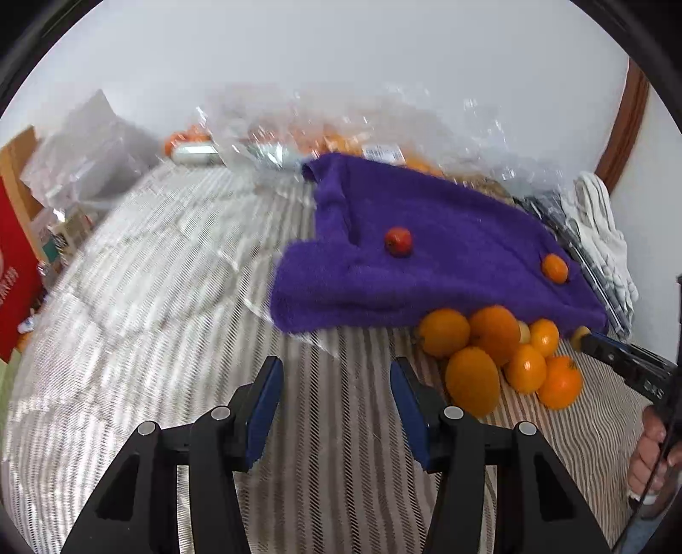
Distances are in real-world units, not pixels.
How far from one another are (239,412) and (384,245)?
17.5 centimetres

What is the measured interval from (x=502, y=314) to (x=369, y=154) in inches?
11.14

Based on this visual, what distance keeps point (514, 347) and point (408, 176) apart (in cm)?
23.2

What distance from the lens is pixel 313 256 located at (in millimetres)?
135

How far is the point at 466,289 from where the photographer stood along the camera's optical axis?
0.15m

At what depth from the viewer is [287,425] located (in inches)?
4.47

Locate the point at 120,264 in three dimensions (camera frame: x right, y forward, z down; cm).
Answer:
(-17.1, 15.4, -2.4)

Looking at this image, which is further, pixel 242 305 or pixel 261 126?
pixel 261 126

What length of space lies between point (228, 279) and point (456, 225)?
250 mm

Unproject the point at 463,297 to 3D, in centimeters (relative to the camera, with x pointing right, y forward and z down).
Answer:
(7.8, 14.9, 0.2)

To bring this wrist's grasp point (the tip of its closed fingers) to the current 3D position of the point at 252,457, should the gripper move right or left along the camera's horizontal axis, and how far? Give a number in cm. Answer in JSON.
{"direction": "left", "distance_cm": 2.5}

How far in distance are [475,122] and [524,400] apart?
1.325 ft

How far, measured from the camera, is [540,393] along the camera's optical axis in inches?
5.48

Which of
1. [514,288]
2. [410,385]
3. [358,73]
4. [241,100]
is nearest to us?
[410,385]

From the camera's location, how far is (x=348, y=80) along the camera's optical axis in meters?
0.31

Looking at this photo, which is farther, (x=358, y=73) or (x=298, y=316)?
(x=358, y=73)

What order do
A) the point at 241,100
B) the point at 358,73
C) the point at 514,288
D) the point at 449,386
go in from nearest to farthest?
the point at 449,386 < the point at 514,288 < the point at 241,100 < the point at 358,73

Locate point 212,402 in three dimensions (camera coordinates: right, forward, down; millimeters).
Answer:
(-62, 112, 54)

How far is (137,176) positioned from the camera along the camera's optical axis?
320 mm

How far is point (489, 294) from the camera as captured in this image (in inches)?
5.95

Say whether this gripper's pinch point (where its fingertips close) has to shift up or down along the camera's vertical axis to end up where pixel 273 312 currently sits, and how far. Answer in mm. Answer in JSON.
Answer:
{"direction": "up", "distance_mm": 25}

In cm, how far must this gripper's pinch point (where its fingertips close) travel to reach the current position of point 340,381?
1.2

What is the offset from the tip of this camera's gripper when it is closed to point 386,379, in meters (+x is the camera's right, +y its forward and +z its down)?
(0.028, 0.010, 0.013)

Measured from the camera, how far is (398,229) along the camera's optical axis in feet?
0.66

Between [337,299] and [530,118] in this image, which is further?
[530,118]

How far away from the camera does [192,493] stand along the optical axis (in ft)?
0.14

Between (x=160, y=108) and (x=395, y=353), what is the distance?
1.763 ft
